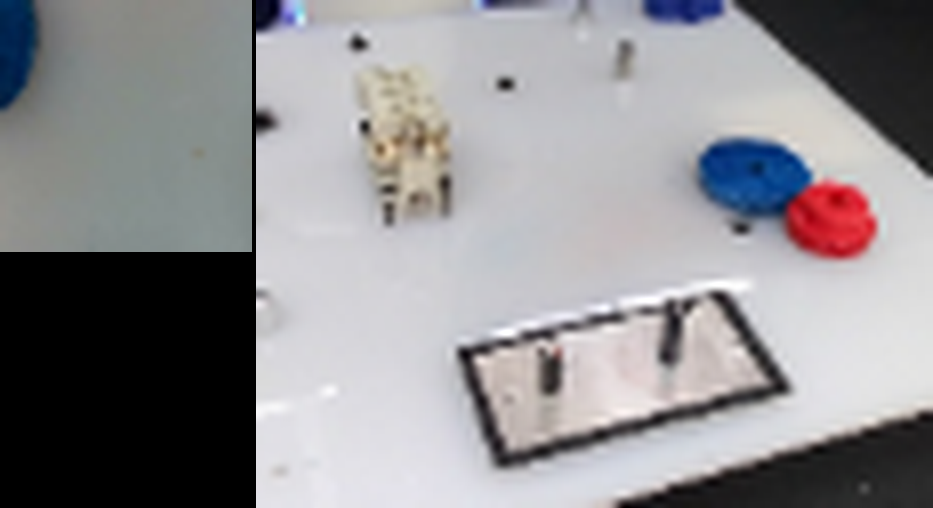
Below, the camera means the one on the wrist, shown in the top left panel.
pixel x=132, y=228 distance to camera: 0.296 m
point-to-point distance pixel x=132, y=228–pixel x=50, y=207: 0.053 m
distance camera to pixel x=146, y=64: 0.272 m
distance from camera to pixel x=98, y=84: 0.282 m
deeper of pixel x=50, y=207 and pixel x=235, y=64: pixel x=50, y=207
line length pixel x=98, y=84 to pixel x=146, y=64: 0.029 m
